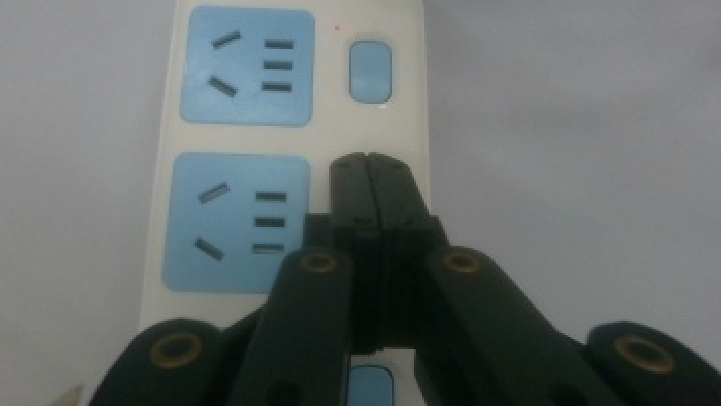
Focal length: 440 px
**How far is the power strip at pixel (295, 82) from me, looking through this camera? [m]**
0.118 m

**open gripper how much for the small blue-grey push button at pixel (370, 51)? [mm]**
11 mm

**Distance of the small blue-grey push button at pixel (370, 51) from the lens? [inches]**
4.8 in

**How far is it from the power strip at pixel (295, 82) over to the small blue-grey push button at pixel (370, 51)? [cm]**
2.3 cm

